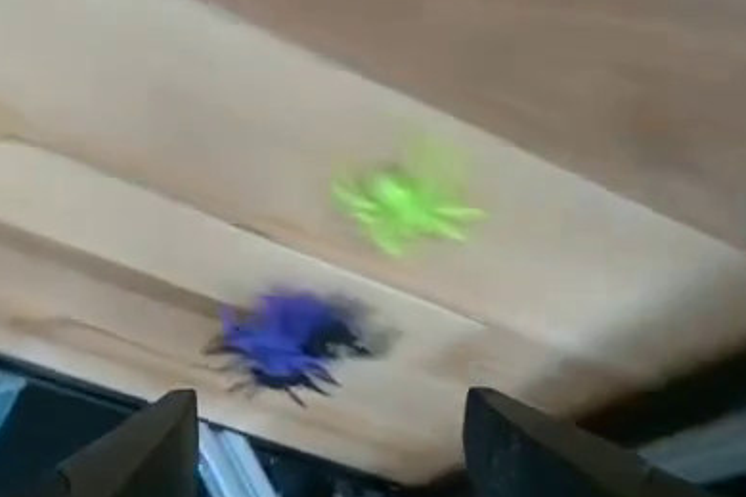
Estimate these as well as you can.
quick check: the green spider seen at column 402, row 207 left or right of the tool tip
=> right
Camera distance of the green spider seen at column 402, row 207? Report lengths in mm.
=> 130
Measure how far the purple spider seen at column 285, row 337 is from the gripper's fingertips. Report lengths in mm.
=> 70
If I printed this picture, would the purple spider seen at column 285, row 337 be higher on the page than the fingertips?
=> yes
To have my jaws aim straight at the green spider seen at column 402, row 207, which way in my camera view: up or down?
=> up
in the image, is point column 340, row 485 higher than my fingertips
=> no
